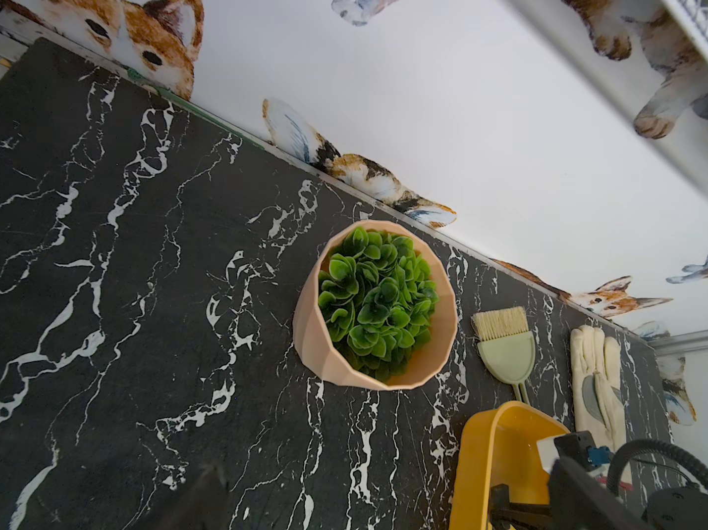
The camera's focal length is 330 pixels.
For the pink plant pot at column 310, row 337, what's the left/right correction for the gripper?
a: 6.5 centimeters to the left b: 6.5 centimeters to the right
a: 6.5 centimeters to the left
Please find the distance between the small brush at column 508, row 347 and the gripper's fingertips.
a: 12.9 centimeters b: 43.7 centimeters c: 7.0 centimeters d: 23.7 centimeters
b: 43.7 centimeters
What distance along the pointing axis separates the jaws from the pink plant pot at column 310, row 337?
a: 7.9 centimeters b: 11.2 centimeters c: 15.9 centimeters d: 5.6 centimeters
c: 15.9 centimeters
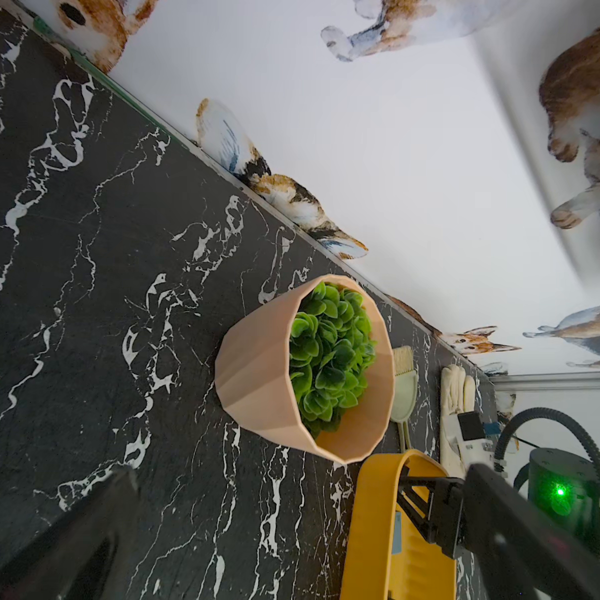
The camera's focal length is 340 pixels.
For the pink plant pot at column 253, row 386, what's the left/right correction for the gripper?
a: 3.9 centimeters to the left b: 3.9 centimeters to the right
a: 3.9 centimeters to the left
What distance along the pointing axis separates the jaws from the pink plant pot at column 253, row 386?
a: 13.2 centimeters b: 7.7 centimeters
a: 13.2 centimeters
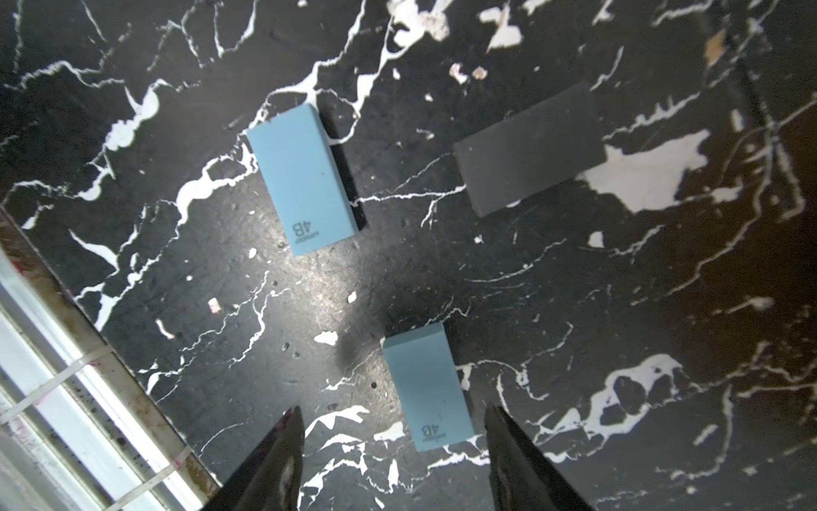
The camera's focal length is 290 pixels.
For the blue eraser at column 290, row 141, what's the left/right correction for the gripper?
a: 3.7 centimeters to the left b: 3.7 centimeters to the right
a: 3.7 centimeters to the left
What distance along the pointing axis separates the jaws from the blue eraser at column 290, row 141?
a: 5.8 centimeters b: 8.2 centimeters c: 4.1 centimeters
c: 4.1 centimeters
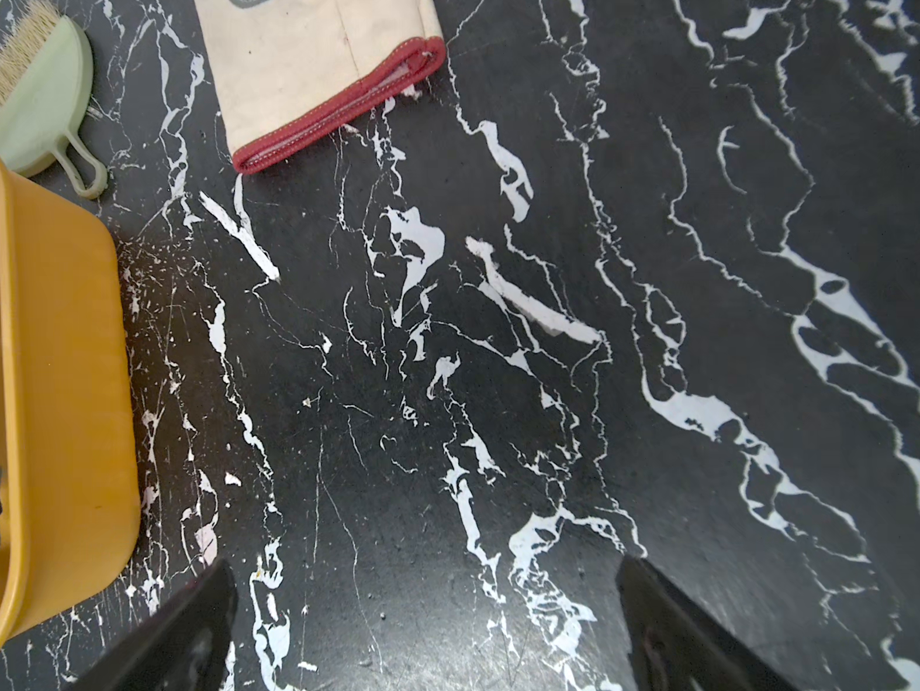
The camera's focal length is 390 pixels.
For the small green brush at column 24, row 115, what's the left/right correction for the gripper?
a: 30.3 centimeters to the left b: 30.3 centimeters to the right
a: 30.3 centimeters to the left
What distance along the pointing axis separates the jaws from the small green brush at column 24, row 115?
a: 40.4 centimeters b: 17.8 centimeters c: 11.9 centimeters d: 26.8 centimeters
d: 26.8 centimeters
